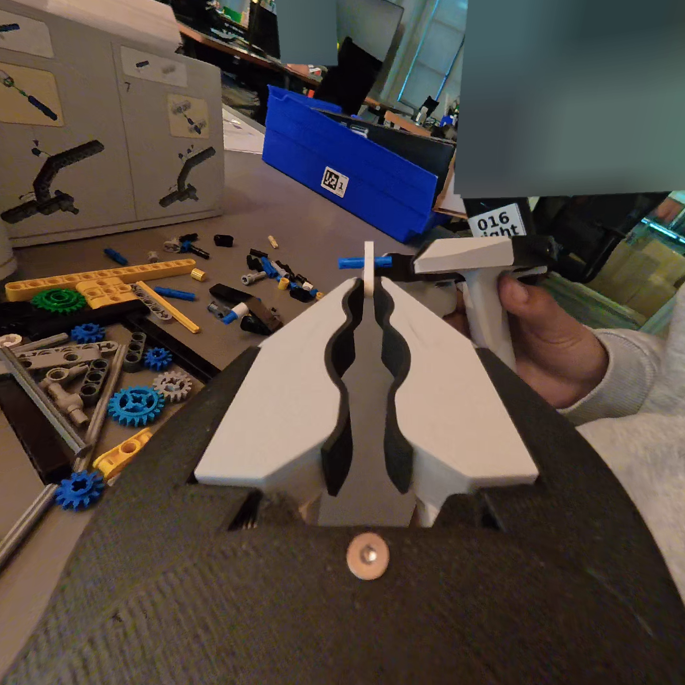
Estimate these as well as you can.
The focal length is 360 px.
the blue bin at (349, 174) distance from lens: 48.5 cm
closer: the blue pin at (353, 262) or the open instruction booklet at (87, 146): the blue pin
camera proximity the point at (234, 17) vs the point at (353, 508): the point at (353, 508)
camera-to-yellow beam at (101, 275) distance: 23.2 cm
